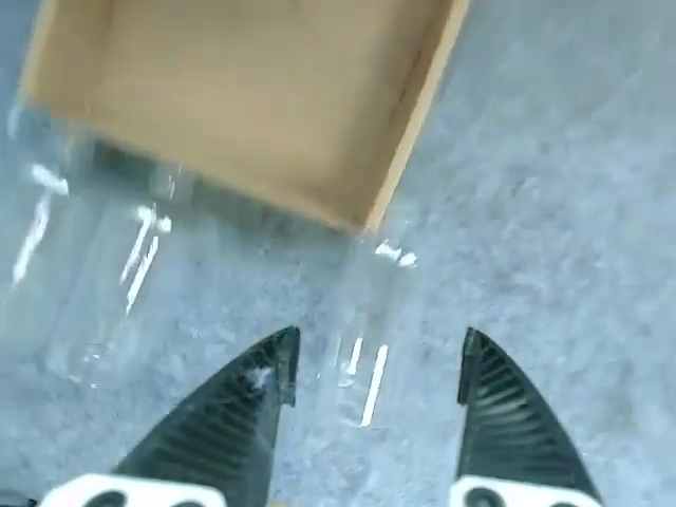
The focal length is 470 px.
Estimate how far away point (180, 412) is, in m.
0.09
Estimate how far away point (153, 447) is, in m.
0.08
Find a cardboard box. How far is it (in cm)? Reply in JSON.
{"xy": [294, 100], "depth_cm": 23.1}
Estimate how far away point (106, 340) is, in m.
0.25
